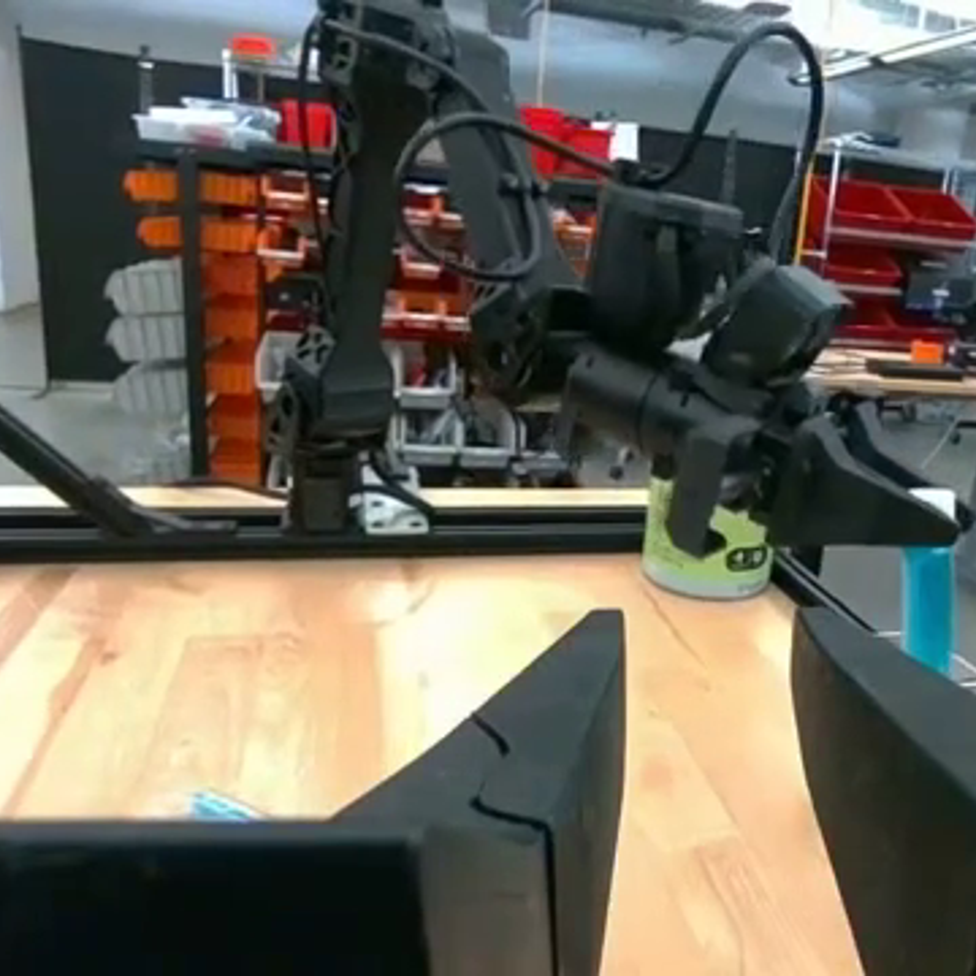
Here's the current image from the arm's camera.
**Question:** Suppose you drive the end effector forward by 40 centimetres. Would you still come up short of the small blue tube at <928, 565>? Answer yes or no.
**Answer:** no

**Question:** L/R offset to the small blue tube at <928, 565> from the tips?
**Answer:** right by 12.3 centimetres

